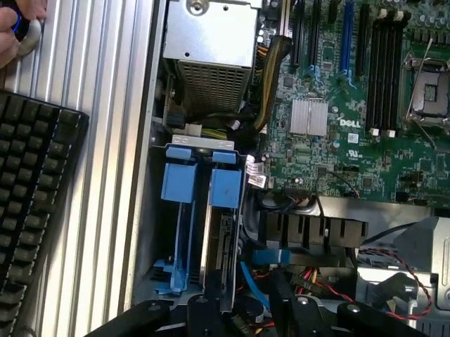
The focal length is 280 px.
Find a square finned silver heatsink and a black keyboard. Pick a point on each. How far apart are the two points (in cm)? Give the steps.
Square finned silver heatsink: pixel (310, 112), depth ≈ 33.0 cm
Black keyboard: pixel (43, 133), depth ≈ 31.4 cm
Gap across the image ≈ 31.1 cm
Depth gap = 33.0 − 31.4 = 1.6 cm
Total distance = √(gap across the image² + depth gap²) = √(31.1² + 1.6²) = 31.1 cm
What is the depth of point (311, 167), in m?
0.335
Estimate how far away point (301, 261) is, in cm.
23.7
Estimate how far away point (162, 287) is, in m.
0.216
